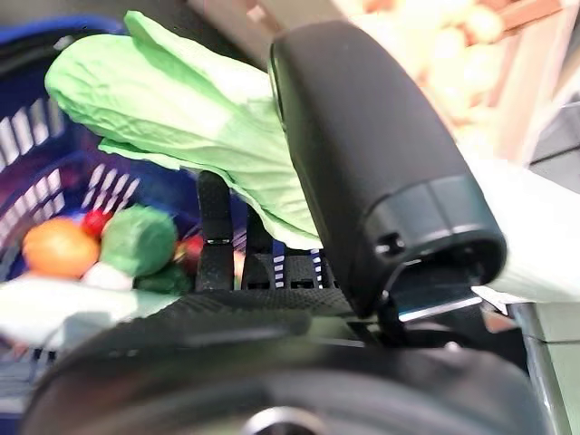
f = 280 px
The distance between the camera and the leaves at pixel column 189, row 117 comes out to 12.8 cm.
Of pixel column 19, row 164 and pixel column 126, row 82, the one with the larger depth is pixel column 19, row 164.
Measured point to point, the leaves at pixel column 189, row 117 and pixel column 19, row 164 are 24.4 cm apart.
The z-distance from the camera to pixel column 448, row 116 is 32.1 cm.
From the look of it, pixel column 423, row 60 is 30.4 cm from the camera.
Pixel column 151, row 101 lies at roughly 12.8 cm from the camera.
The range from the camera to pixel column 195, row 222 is 43.3 cm.
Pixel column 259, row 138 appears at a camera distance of 12.8 cm.
